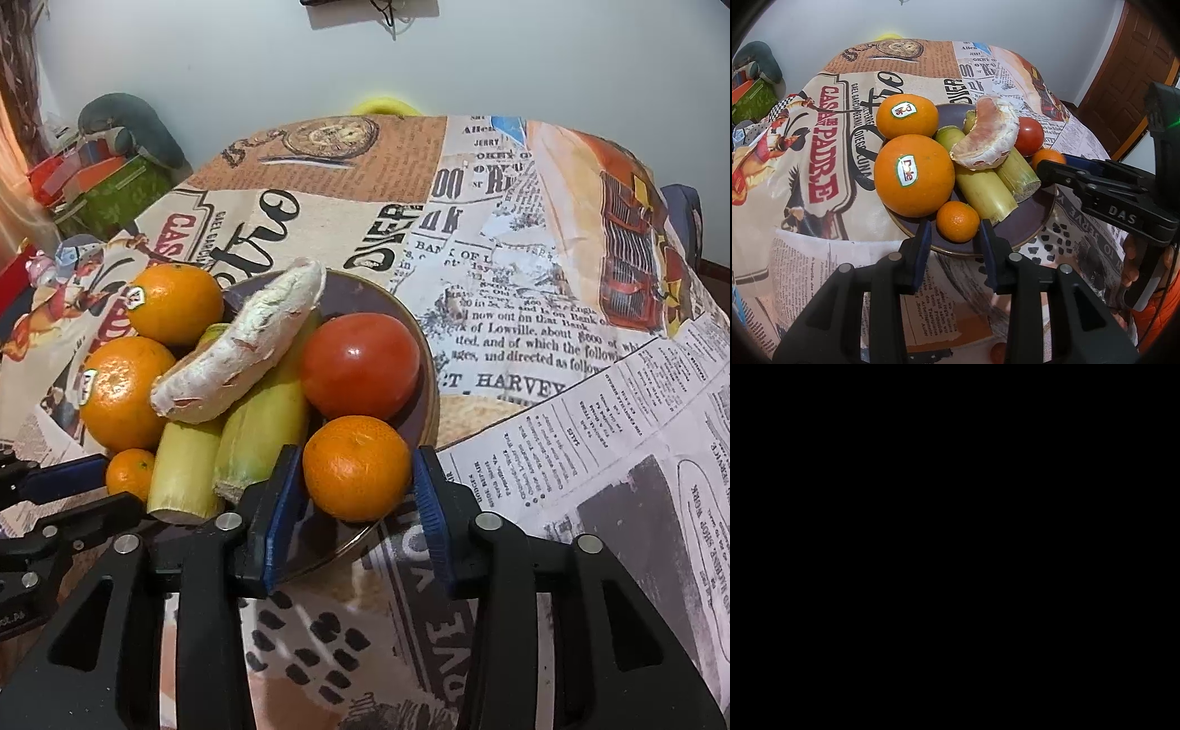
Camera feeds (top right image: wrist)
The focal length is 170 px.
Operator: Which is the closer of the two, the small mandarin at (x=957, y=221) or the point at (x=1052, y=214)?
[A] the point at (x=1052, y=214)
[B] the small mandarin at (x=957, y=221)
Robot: B
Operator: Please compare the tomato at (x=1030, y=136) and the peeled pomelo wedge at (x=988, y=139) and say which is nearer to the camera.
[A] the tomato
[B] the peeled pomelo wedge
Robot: B
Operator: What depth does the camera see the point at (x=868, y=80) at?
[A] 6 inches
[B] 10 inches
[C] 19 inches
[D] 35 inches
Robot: B
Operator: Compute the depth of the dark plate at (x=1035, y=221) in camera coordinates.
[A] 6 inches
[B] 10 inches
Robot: A
